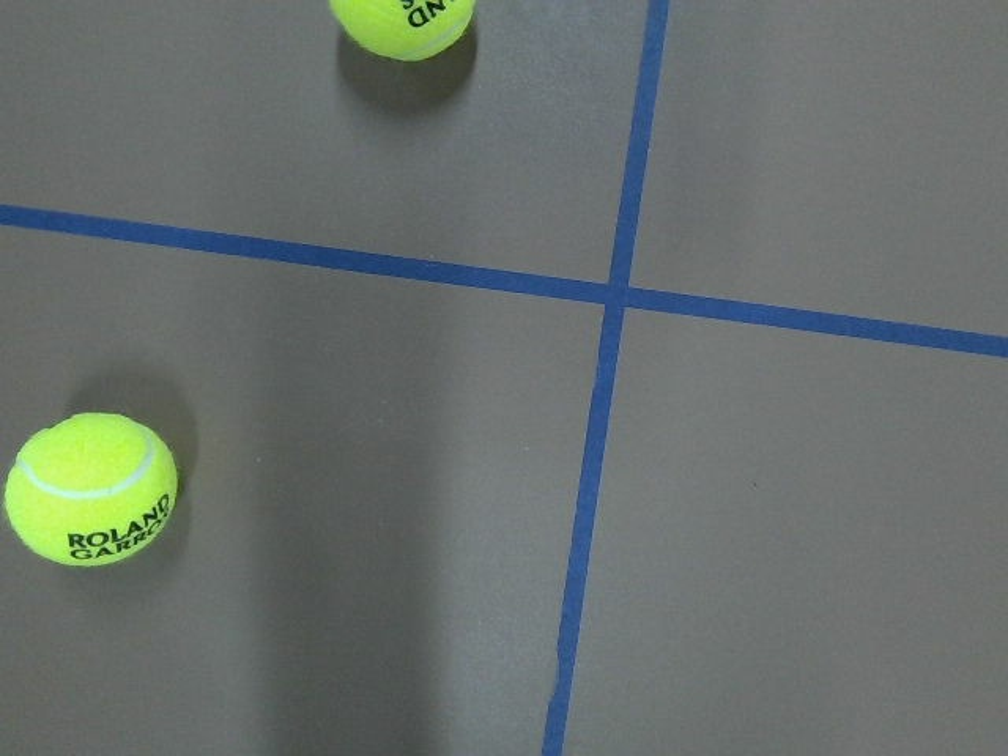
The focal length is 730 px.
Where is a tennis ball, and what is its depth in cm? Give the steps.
Location: (92, 481)
Edge pixels: (91, 413), (91, 564)
Size in the image = 564 - 413 = 151 px
True size: about 6.6 cm
Depth = focal length * true size / size in the image = 730 * 6.6 / 151 = 31.9 cm
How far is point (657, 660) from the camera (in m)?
0.369
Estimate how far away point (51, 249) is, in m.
0.362
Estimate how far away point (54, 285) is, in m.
0.362
